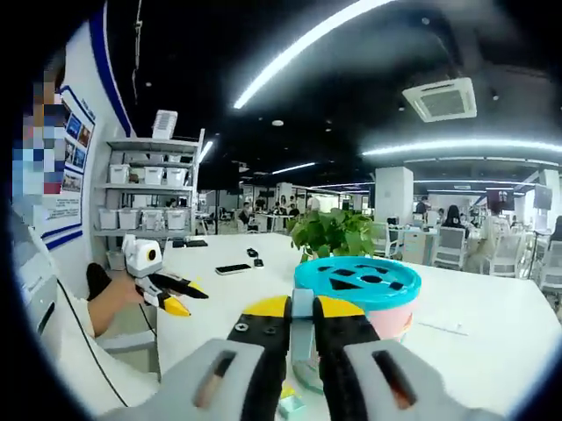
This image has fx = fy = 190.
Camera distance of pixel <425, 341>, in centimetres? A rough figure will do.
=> 28 centimetres, roughly.
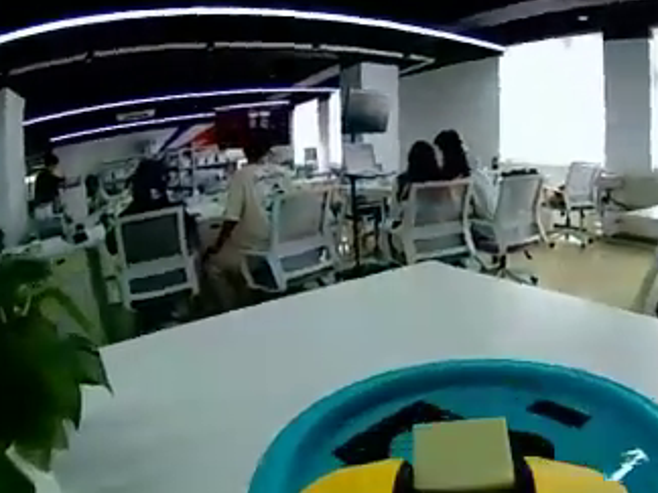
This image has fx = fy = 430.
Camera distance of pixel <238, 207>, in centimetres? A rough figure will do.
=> 276 centimetres, roughly.
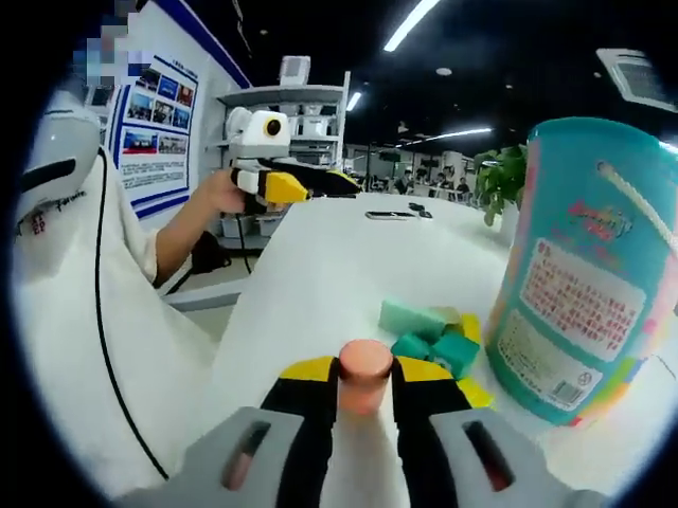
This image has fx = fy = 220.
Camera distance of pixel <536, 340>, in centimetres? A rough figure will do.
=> 11 centimetres, roughly.
